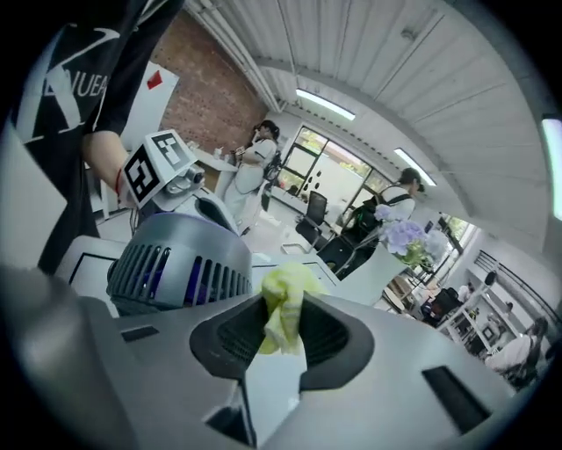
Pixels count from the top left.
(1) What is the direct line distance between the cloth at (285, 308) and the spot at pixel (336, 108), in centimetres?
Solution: 290.5 centimetres
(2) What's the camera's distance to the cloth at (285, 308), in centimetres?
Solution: 8.1 centimetres
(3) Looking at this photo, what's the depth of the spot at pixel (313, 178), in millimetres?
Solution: 4002 millimetres
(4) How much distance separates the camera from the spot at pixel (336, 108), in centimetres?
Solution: 180.3 centimetres
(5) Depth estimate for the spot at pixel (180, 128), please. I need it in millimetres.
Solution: 1550 millimetres
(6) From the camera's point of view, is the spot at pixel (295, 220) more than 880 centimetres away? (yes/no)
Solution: no
